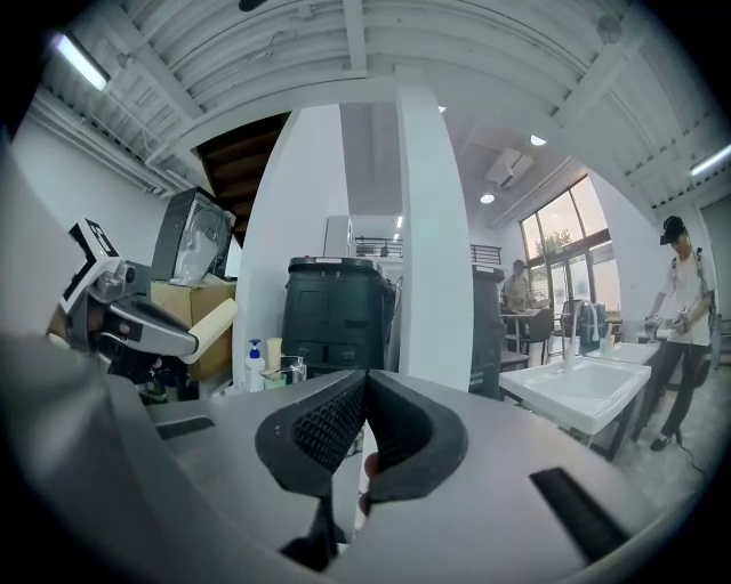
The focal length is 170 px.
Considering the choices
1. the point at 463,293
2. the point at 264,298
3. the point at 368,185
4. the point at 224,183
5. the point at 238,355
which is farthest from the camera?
the point at 368,185

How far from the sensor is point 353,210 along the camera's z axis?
228.68 inches

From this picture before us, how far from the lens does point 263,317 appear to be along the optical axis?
92.1cm

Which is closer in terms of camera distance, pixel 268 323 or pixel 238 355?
pixel 238 355

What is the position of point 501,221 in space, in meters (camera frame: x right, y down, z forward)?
(4.770, -2.346, 4.993)

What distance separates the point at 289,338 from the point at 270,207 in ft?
2.568

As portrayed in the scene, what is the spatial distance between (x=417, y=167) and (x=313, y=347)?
3.080 feet

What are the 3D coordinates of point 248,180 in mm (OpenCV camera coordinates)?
(-1538, -1389, 1762)

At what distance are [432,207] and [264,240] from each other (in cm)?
89.5

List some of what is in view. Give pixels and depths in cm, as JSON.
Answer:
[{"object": "soap dish", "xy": [272, 373], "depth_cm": 44.6}]

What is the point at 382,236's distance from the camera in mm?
6625

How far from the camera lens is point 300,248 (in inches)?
55.65

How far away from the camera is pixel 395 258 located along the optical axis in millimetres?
6034

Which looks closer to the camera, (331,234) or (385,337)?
(385,337)

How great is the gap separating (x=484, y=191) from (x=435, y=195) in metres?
6.327

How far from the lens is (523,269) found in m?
3.907

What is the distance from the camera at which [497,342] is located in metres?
0.860

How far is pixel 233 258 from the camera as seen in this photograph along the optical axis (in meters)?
2.317
